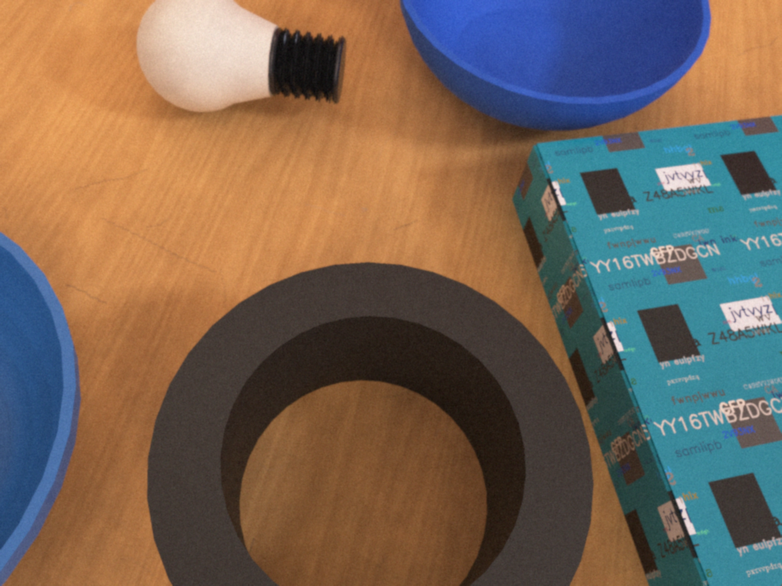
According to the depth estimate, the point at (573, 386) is 24.5 centimetres from the camera.
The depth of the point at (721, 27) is 34.0 centimetres.
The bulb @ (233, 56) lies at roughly 25.8 centimetres from the camera.
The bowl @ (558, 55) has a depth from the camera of 31.5 centimetres.
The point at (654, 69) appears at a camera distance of 29.3 centimetres.
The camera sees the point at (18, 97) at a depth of 28.3 centimetres.
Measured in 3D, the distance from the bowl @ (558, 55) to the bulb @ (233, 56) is 14.4 centimetres.
